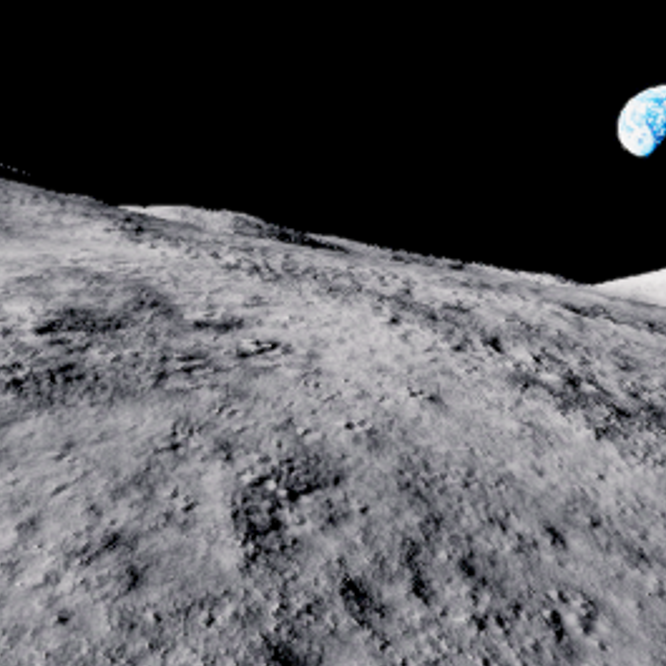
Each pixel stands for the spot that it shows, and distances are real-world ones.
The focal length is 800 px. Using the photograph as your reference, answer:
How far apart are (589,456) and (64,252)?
114 feet

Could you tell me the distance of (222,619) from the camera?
1070 cm

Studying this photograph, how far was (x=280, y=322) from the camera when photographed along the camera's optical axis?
3112 centimetres

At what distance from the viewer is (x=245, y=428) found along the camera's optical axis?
1772 centimetres

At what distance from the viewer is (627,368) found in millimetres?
34391

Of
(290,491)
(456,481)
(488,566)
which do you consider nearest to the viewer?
(488,566)

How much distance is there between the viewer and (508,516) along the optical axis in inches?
623

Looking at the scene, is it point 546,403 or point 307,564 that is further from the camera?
point 546,403

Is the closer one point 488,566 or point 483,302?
point 488,566

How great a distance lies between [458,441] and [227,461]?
637 cm

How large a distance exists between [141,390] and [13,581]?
28.4 feet

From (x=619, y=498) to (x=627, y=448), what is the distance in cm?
421

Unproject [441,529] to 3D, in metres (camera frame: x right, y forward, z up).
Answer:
(1.80, 14.65, -3.27)

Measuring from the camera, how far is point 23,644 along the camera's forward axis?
30.8ft

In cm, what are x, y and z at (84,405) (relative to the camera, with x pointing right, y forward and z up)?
(-534, 1715, -149)

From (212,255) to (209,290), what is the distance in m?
19.4

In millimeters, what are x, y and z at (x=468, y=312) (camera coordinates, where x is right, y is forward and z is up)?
(7176, 44290, 1305)

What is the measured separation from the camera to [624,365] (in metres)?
35.0

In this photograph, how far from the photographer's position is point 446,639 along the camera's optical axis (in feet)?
37.3

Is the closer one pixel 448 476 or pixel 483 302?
pixel 448 476

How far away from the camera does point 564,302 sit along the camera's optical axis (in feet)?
202

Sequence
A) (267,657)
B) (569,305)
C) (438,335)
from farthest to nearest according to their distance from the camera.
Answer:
(569,305)
(438,335)
(267,657)

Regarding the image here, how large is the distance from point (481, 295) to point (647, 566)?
138ft
